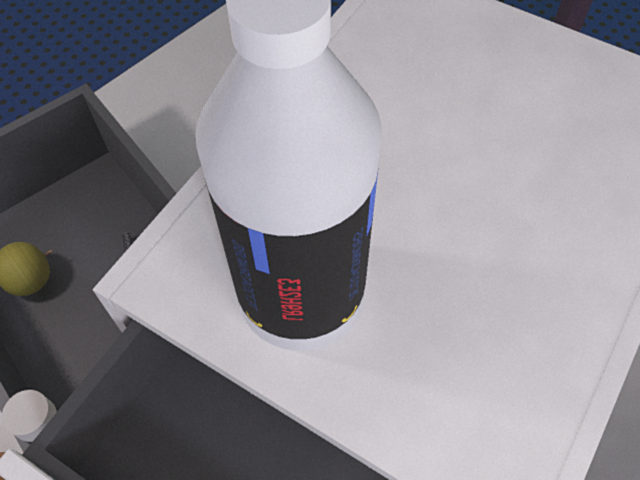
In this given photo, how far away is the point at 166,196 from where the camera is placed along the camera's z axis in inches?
29.44

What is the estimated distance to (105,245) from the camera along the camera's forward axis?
85.2 centimetres

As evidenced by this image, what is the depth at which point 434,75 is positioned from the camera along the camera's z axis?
436 mm

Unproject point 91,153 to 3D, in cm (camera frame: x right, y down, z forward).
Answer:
(-30.9, -11.7, 90.7)

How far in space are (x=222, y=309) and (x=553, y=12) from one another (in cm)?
208.3

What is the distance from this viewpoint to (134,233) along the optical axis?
0.861 metres

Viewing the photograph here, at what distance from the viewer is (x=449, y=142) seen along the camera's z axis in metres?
0.408

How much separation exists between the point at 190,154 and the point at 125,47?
1304mm

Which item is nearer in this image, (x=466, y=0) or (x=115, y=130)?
(x=466, y=0)

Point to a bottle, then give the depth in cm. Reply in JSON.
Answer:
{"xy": [291, 173], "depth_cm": 22.0}

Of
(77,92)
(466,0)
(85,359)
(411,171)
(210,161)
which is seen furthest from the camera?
(77,92)

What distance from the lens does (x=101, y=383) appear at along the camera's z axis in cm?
36.3

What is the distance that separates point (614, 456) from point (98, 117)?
2.327ft

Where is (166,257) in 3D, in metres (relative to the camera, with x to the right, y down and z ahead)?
(-0.084, 0.010, 0.370)

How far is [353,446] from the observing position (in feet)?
1.040

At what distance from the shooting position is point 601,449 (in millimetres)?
721

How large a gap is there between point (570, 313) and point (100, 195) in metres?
0.692

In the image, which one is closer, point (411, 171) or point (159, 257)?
point (159, 257)
